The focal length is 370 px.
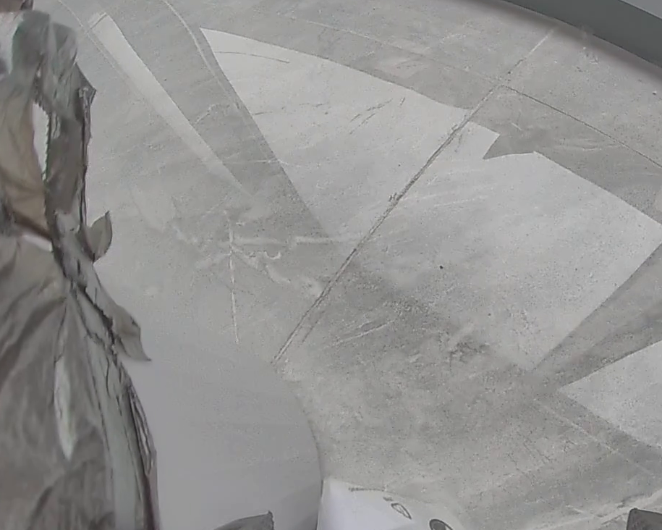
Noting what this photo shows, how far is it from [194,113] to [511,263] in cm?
35.5

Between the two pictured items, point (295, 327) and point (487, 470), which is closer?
point (487, 470)

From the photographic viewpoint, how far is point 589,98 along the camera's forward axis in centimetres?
26.5

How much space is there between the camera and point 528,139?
26.6cm

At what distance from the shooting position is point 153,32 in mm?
542

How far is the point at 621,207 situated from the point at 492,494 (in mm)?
220

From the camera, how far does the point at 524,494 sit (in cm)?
17.1

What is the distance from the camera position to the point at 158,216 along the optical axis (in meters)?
0.354

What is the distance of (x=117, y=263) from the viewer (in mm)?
348

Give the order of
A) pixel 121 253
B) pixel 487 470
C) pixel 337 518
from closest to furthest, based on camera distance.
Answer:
pixel 337 518 < pixel 487 470 < pixel 121 253

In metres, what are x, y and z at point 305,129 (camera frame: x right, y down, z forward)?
(-0.025, -0.119, 0.338)

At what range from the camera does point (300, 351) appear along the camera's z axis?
0.255 meters

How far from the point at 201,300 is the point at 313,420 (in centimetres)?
13.1

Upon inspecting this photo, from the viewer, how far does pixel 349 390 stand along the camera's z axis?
23.3 centimetres

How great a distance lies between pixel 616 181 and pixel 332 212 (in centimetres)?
21.8

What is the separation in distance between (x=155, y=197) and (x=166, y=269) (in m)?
0.086

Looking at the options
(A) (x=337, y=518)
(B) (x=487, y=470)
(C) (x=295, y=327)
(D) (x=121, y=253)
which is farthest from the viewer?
(D) (x=121, y=253)

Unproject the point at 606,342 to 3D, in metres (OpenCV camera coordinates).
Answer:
(0.169, 0.044, 0.187)

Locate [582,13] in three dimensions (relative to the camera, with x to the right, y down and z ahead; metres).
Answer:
(0.225, -0.265, 0.288)

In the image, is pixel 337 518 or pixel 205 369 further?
pixel 205 369

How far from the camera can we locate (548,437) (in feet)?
0.587

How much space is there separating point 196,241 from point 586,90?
359 mm

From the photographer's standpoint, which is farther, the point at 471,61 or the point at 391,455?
the point at 471,61
